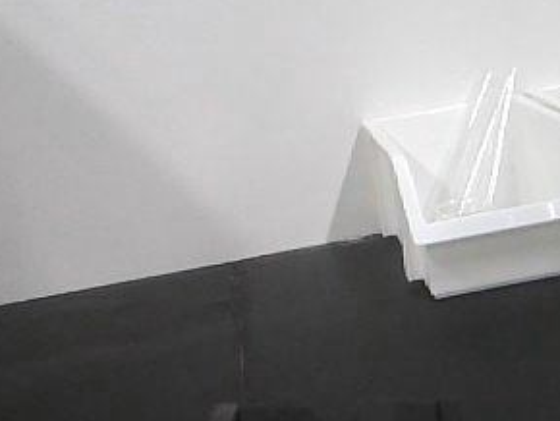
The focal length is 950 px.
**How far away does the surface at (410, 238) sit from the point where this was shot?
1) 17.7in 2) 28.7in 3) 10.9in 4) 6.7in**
2)

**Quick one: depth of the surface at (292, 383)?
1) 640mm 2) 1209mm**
1)

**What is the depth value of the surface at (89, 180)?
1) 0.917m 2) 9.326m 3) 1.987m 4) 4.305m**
1)

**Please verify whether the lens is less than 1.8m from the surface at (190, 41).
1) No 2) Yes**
2)

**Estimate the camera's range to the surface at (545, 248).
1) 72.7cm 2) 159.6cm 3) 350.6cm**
1)

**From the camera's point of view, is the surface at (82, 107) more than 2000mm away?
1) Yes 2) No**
2)

